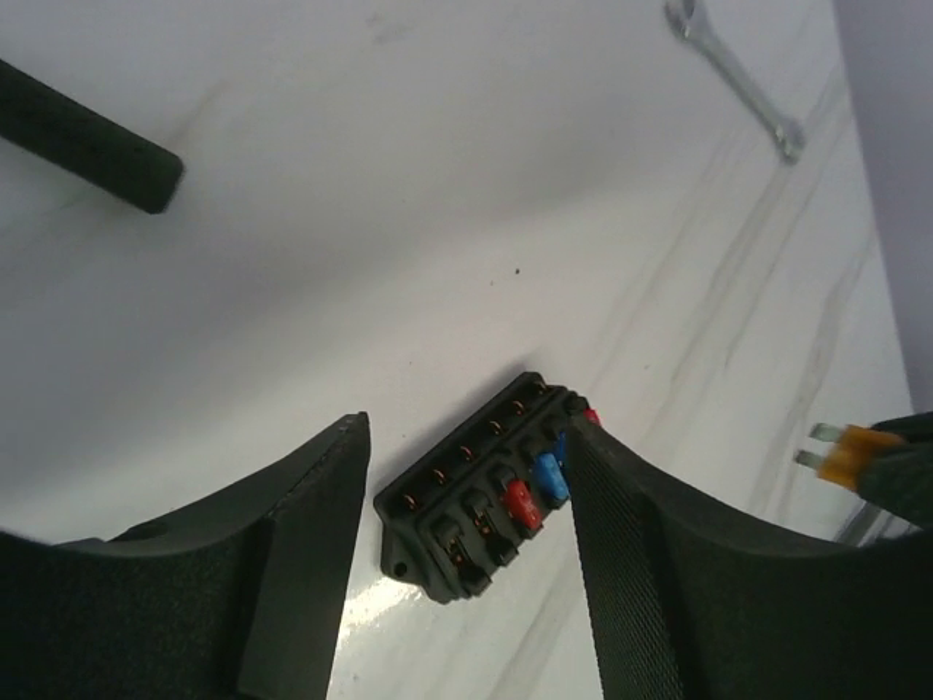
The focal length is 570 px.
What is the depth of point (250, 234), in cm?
19.4
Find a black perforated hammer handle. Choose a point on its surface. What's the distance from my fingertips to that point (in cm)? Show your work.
Where the fingertips would meet: at (442, 421), depth ~ 15.0 cm
Black perforated hammer handle: at (40, 120), depth ~ 14.9 cm
Ahead = object depth - fingertip depth = 14.9 - 15.0 = -0.1 cm
Right of the fingertips ~ -10.7 cm
Down from the fingertips ~ -7.9 cm
Straight-line distance = sqrt(ahead**2 + right**2 + down**2) = sqrt((-0.1)**2 + (-10.7)**2 + (-7.9)**2) = 13.3 cm
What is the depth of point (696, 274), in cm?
35.0
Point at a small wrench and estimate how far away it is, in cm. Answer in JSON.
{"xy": [697, 35], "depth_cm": 35.9}
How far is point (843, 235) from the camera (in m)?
0.485
